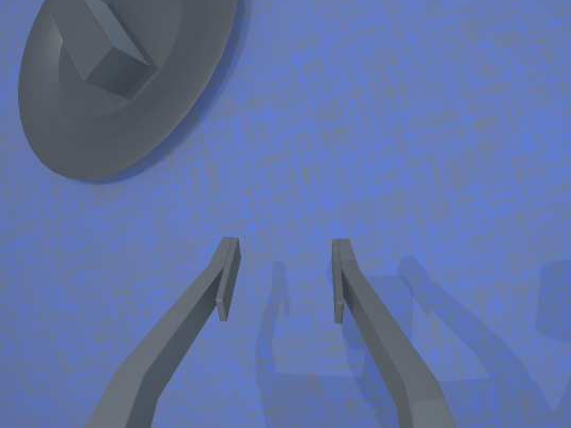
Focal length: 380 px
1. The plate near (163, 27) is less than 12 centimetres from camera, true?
No
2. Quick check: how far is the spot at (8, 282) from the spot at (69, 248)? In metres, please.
0.115 metres
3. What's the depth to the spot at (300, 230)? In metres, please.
0.224 metres
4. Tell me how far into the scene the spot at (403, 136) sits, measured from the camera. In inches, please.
8.1 inches
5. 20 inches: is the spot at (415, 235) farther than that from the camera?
No
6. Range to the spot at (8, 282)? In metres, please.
0.312 metres
